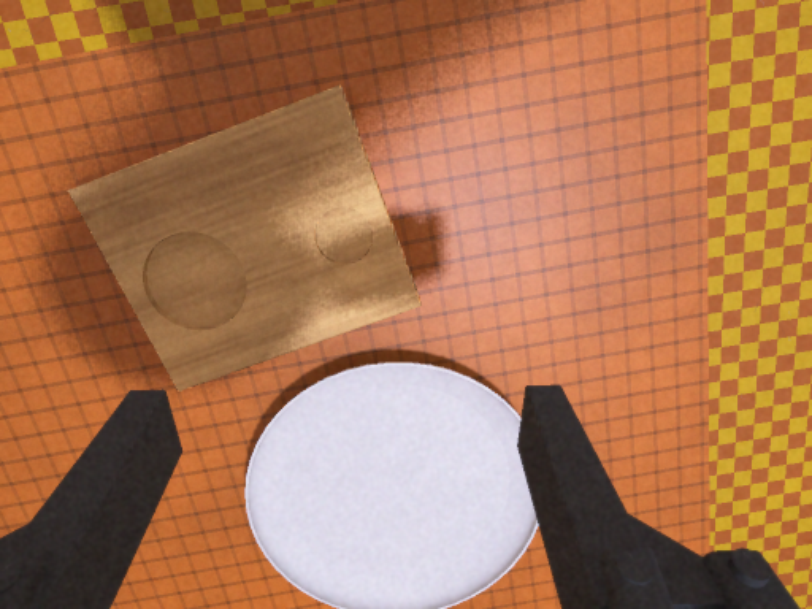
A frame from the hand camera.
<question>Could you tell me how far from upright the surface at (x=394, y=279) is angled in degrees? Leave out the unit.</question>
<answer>90</answer>
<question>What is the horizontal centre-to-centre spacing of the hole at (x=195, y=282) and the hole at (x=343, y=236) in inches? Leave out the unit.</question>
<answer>2.3</answer>
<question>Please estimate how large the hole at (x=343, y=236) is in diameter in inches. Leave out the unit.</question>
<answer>0.8</answer>
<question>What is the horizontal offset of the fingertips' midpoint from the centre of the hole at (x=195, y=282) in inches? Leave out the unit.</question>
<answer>2.5</answer>
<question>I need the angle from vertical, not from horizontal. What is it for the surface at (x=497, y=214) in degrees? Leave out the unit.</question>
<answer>90</answer>
